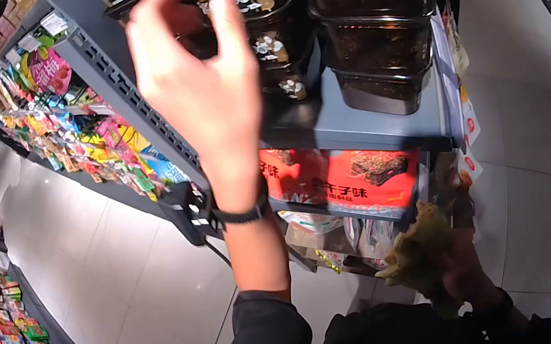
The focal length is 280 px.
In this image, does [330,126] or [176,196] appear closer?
[176,196]

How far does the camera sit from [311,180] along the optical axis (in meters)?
0.53

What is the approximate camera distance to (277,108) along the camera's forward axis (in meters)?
0.35

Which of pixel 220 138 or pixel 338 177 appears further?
pixel 338 177

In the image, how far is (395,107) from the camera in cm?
29.9

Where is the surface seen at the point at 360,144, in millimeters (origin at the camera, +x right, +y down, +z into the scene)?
(99, -31, 319)

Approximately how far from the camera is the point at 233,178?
22.1 centimetres

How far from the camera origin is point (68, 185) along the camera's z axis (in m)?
2.97

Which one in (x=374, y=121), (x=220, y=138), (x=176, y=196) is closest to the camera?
(x=220, y=138)

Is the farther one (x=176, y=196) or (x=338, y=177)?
(x=338, y=177)

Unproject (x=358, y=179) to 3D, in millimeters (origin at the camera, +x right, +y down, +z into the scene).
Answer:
(143, 14, 472)

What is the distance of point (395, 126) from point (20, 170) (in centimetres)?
642.5

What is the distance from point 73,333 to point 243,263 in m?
2.74

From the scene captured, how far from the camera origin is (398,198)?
0.49 metres

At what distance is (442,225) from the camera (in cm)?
28.6

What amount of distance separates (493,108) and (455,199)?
76.88 inches

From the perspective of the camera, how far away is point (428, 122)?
28.9 cm

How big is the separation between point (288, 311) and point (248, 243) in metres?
0.11

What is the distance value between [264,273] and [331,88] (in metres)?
0.24

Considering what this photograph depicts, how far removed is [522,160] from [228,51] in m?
2.33

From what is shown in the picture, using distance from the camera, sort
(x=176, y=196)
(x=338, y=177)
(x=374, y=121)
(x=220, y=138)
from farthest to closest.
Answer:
(x=338, y=177)
(x=374, y=121)
(x=176, y=196)
(x=220, y=138)

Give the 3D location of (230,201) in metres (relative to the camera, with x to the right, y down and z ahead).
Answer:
(-0.039, 0.025, 0.243)

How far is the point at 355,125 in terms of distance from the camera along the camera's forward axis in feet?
1.02
